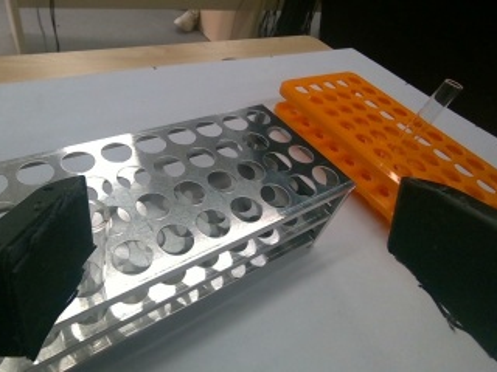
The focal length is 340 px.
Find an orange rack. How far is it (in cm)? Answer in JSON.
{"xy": [348, 118], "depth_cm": 33.7}
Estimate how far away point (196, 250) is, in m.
0.169
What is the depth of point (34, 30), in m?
1.493
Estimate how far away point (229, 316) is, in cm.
22.2
